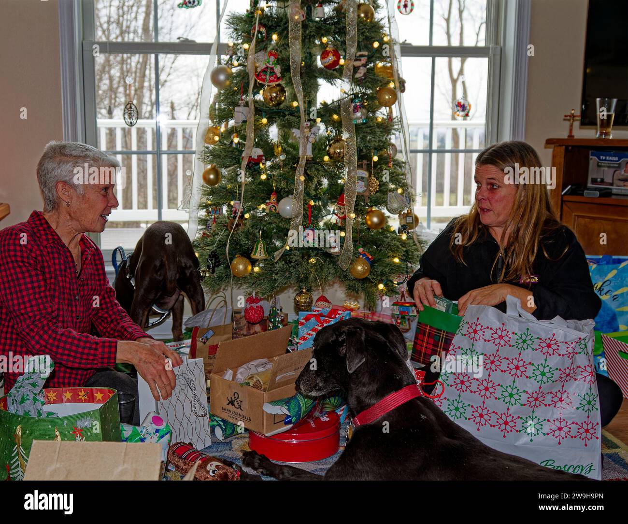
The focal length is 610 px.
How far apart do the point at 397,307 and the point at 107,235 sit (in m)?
2.04

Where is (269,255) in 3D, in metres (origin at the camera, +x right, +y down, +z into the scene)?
(-0.24, -0.04, 3.33)

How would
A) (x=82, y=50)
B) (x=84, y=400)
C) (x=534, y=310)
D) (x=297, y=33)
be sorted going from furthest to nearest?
(x=82, y=50) > (x=297, y=33) > (x=534, y=310) > (x=84, y=400)

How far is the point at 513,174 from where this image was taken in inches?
89.0

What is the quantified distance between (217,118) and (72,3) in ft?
3.99

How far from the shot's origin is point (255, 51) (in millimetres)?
3244

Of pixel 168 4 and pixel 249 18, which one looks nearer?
pixel 249 18

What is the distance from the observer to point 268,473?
1936 millimetres

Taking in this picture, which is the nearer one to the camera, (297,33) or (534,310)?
(534,310)

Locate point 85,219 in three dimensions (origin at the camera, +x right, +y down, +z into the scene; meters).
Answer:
(-0.78, -0.15, 2.08)

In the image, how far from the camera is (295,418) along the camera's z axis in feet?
7.27

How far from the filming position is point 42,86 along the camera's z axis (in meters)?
3.69

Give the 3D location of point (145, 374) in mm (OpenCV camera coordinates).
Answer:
(-523, 350, 1885)

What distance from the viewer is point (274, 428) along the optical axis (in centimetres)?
226

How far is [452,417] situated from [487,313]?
1.15 feet

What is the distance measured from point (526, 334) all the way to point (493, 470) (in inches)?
22.4

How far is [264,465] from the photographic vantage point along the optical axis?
76.5 inches

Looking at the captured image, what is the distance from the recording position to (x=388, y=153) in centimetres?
341

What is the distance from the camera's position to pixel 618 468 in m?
2.33

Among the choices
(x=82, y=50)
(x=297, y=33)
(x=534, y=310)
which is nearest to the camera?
(x=534, y=310)

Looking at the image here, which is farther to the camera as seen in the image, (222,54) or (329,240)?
(222,54)

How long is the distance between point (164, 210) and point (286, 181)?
1.26m

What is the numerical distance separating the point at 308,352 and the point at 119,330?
0.73 meters
